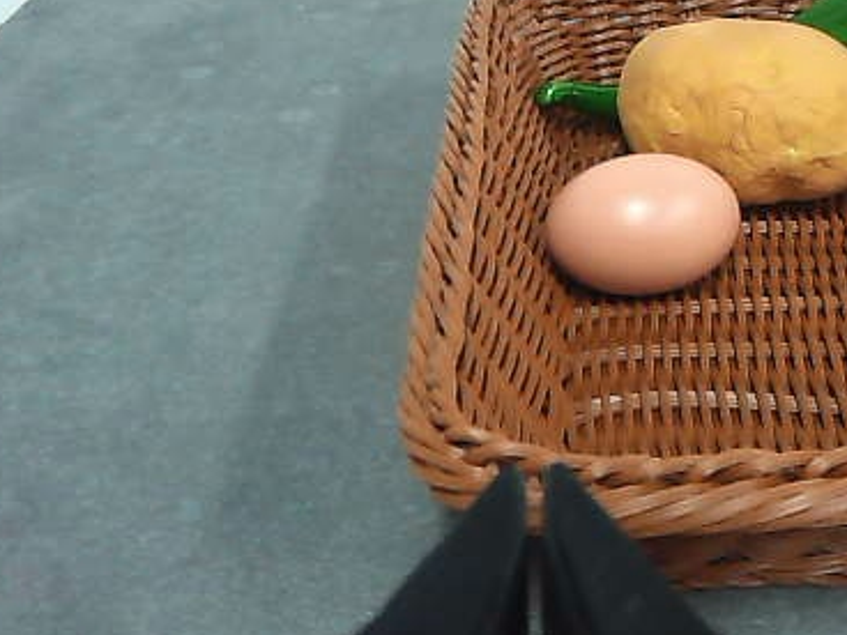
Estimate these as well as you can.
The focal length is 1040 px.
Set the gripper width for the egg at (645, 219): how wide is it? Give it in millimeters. Roughly 59 millimeters
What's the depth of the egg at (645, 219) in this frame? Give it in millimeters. Roughly 305 millimeters
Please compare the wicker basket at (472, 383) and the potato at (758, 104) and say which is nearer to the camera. The wicker basket
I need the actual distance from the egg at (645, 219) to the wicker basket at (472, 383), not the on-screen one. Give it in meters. Roughly 0.091 meters
